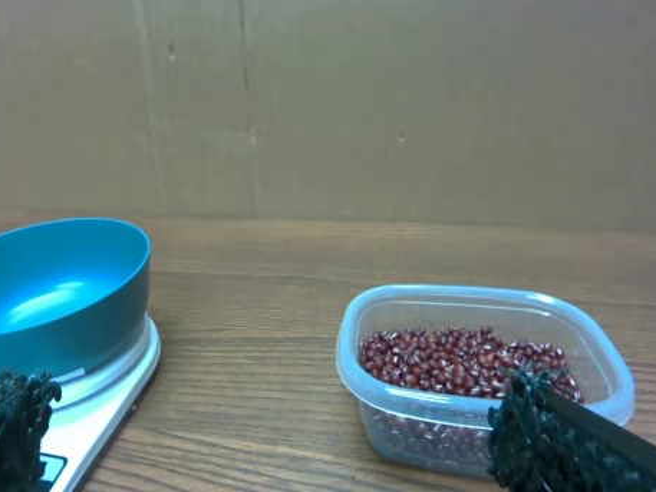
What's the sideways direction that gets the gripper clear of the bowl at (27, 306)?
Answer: right
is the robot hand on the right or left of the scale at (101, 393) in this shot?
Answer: right
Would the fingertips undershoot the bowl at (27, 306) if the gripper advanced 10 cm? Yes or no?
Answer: yes
